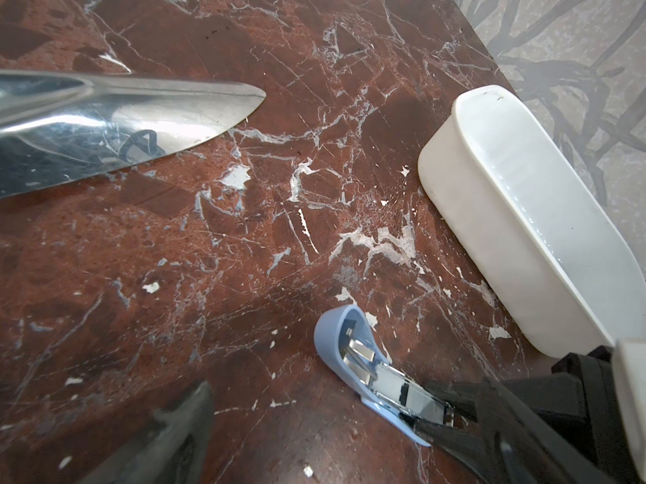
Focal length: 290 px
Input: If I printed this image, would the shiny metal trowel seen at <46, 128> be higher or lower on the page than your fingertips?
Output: higher
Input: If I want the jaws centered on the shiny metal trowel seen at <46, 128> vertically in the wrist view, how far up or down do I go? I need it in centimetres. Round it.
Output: up: 7 cm
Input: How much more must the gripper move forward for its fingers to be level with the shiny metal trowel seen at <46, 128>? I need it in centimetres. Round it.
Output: ~7 cm
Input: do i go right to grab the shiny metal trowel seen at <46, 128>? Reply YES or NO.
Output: NO
